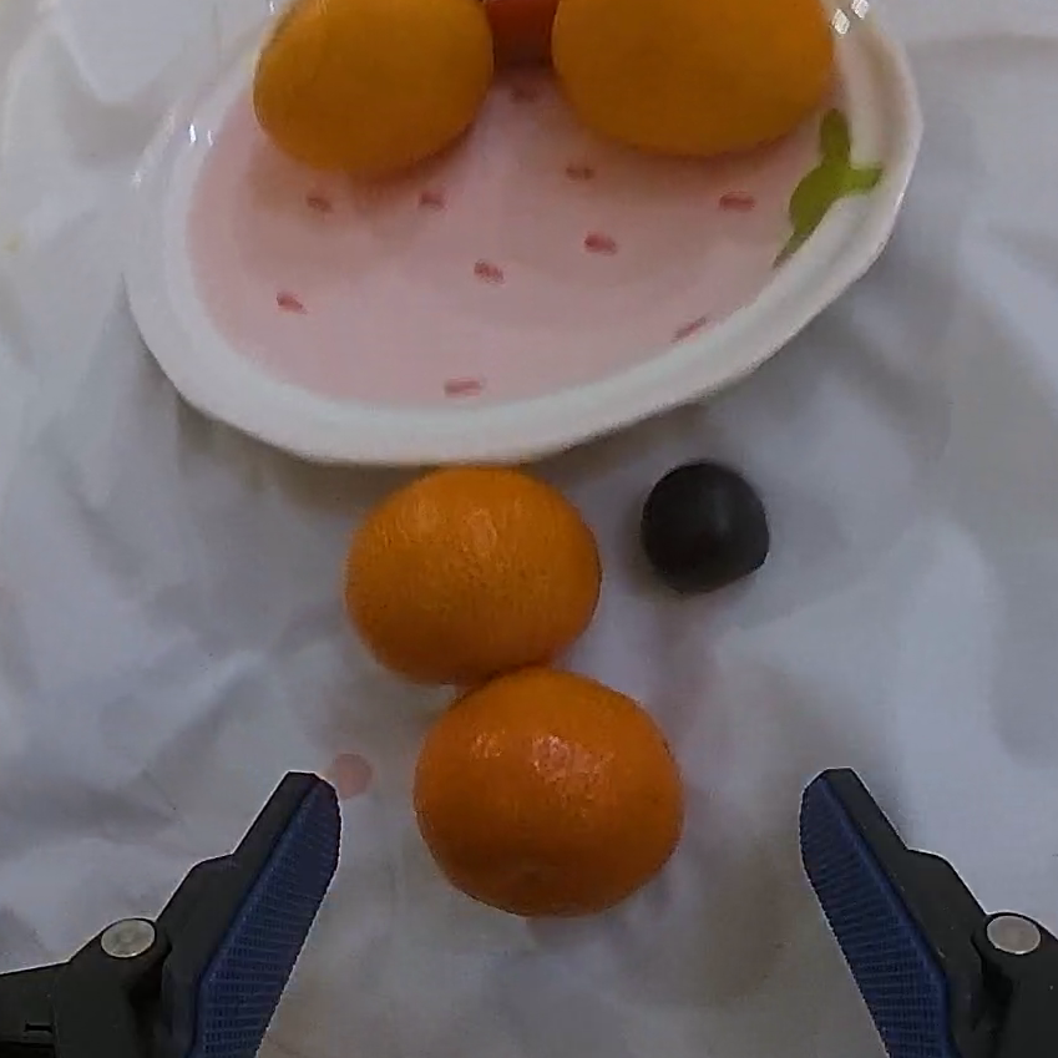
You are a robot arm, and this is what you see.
the small dark round fruit seen at 707,538 observed depth: 135 millimeters.
the small dark round fruit seen at 707,538 width (real): 23 millimeters.
